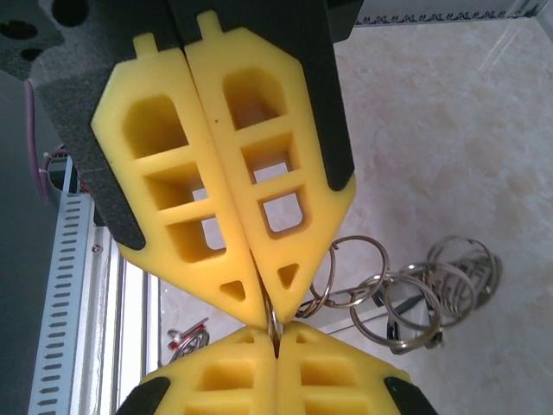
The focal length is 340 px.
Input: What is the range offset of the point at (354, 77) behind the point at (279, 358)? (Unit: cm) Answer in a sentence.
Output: The point at (354, 77) is more remote from the camera than the point at (279, 358) by 49 centimetres.
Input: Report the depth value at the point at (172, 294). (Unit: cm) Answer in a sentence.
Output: The distance from the camera to the point at (172, 294) is 40 centimetres.
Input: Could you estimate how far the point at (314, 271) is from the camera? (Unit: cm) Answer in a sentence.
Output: From the lens, the point at (314, 271) is about 8 centimetres away.
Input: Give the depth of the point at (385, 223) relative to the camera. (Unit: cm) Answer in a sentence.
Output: The point at (385, 223) has a depth from the camera of 45 centimetres.
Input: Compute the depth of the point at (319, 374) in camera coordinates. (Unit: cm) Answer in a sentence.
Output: The point at (319, 374) has a depth from the camera of 7 centimetres.
